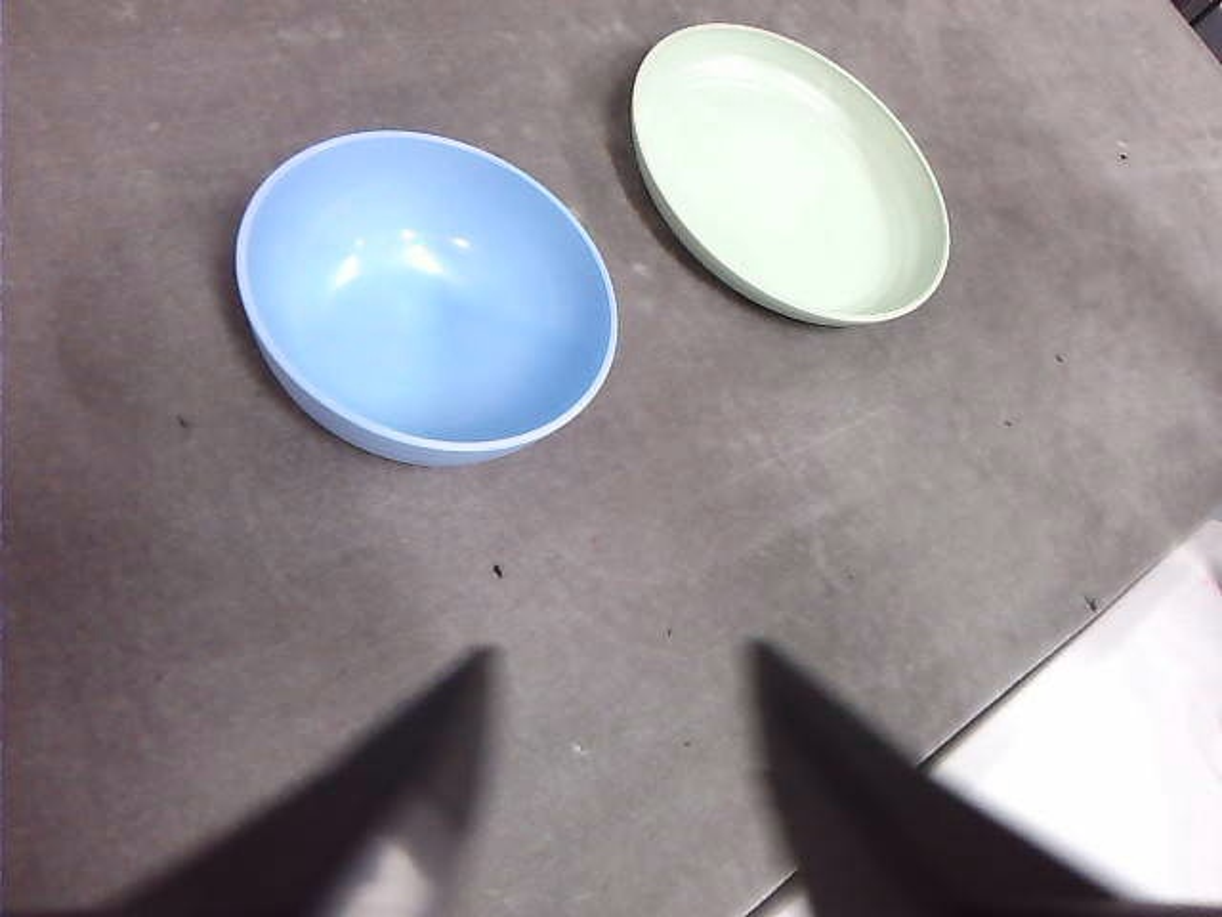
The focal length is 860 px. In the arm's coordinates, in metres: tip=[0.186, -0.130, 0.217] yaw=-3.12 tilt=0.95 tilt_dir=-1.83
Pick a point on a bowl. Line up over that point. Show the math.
Bowl: at (428, 293)
Spot straight below the gripper: (416, 848)
Gap right in the picture ~ -0.024 m
Gap up in the picture ~ 0.209 m
Picture right, in the arm's axes = (cos(yaw), sin(yaw)) = (cos(-3.12), sin(-3.12)) = (-1.000, -0.022)
Picture up, in the arm's axes = (-sin(yaw), cos(yaw)) = (0.022, -1.000)
Move = gap right * picture right + gap up * picture up = -0.024 * (-1.000, -0.022) + 0.209 * (0.022, -1.000) = (0.029, -0.208) m
Goal = tip + move = (0.186, -0.130) + (0.029, -0.208) = (0.215, -0.338) m
Length of the move = sqrt(0.029**2 + (-0.208)**2) = 0.210 m
Already lined up (within 0.02 m)? 0.210 >= 0.02, so no
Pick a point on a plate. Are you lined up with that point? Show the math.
Plate: at (789, 169)
Spot straight below the gripper: (416, 848)
Gap right in the picture ~ 0.170 m
Gap up in the picture ~ 0.366 m
Picture right, in the arm's axes = (cos(yaw), sin(yaw)) = (cos(-3.12), sin(-3.12)) = (-1.000, -0.022)
Picture up, in the arm's axes = (-sin(yaw), cos(yaw)) = (0.022, -1.000)
Move = gap right * picture right + gap up * picture up = 0.170 * (-1.000, -0.022) + 0.366 * (0.022, -1.000) = (-0.162, -0.370) m
Goal = tip + move = (0.186, -0.130) + (-0.162, -0.370) = (0.024, -0.500) m
Length of the move = sqrt((-0.162)**2 + (-0.370)**2) = 0.404 m
Lined up (within 0.02 m)? 0.404 >= 0.02, so no
